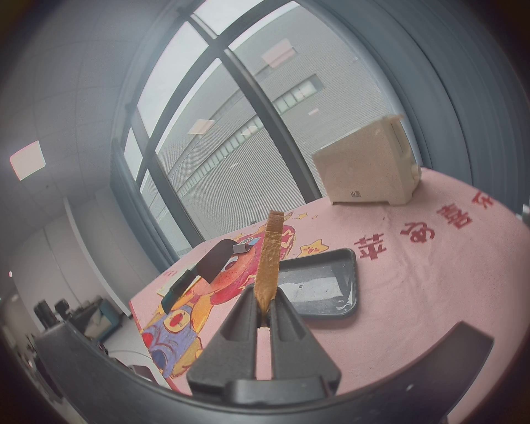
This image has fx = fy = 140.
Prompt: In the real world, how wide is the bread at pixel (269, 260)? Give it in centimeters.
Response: Approximately 1.2 centimeters.

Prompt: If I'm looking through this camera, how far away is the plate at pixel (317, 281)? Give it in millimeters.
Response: The camera is 180 millimeters from the plate at pixel (317, 281).

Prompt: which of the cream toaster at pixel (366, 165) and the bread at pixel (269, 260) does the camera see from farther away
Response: The cream toaster is farther.

